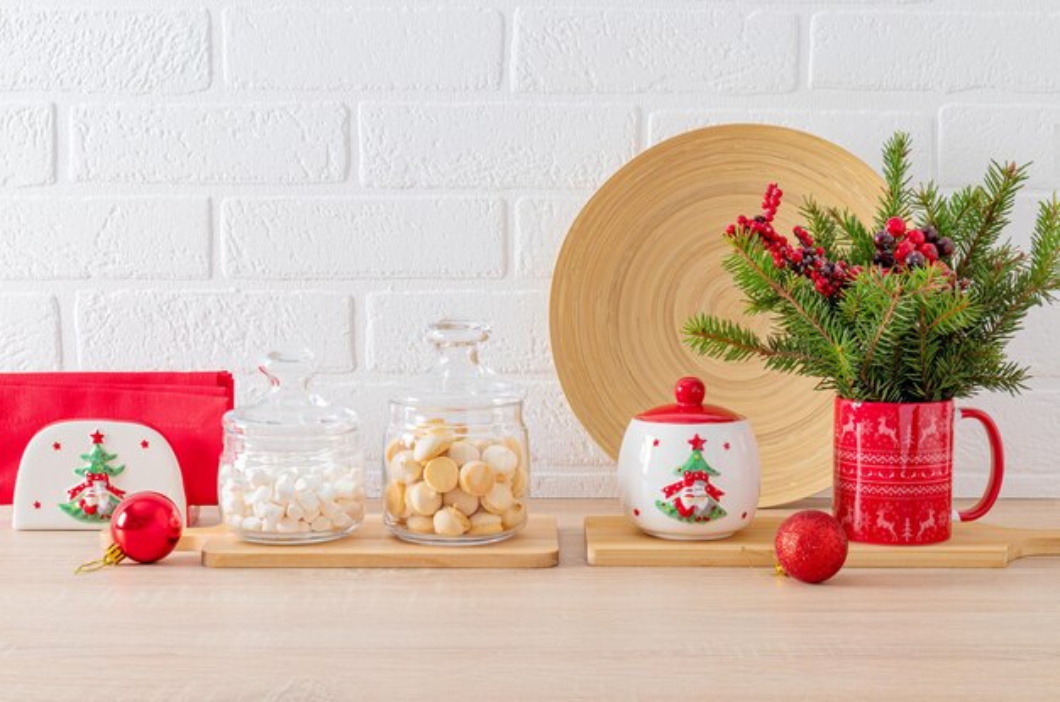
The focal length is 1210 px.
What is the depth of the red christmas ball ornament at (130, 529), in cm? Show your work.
Endpoints: (76, 572), (176, 504)
Real size: about 10.4 cm
Apparent size = sqrt((176 - 76)^2 + (572 - 504)^2) = 121 px
Distance = focal length * real size / apparent size = 1210 * 10.4 / 121 = 104.0 cm
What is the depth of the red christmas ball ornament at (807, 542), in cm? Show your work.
Endpoints: (774, 546), (848, 546)
Real size: about 6.0 cm
Apparent size = 848 - 774 = 74 px
Distance = focal length * real size / apparent size = 1210 * 6.0 / 74 = 98.1 cm
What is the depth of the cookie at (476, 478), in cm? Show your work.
Endpoints: (476, 460), (477, 496)
Real size: about 3.2 cm
Apparent size = sqrt((477 - 476)^2 + (496 - 460)^2) = 36 px
Distance = focal length * real size / apparent size = 1210 * 3.2 / 36 = 107.6 cm
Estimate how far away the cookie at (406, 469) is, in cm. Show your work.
Endpoints: (406, 449), (406, 485)
Real size: about 3.1 cm
Apparent size = 485 - 449 = 36 px
Distance = focal length * real size / apparent size = 1210 * 3.1 / 36 = 104.2 cm
